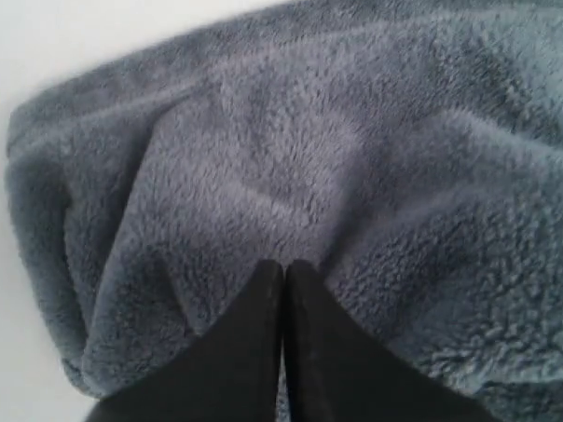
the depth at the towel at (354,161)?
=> roughly 18.4 cm
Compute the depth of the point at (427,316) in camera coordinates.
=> roughly 14.2 cm
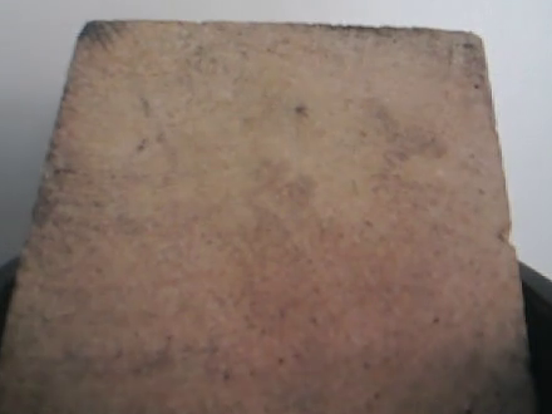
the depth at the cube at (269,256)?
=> roughly 9.9 cm
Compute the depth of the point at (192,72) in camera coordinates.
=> roughly 11.2 cm
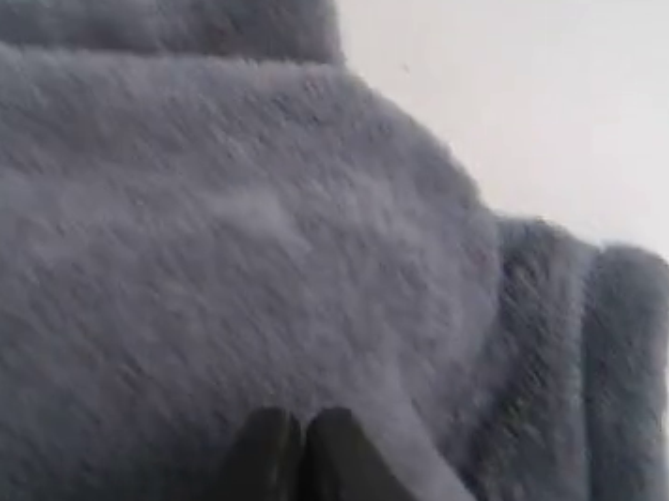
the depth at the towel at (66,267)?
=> roughly 14.5 cm
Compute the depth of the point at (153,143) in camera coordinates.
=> roughly 16.8 cm
